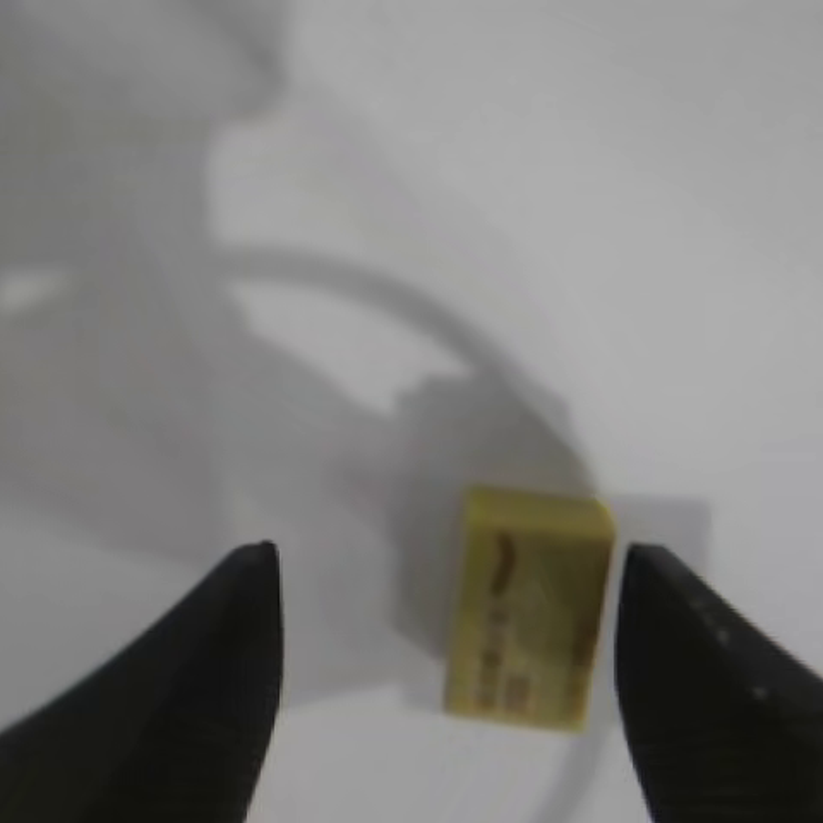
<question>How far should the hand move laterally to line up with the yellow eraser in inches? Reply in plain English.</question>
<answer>To line the gripper up with the yellow eraser, it needs to move 0.5 inches right.</answer>
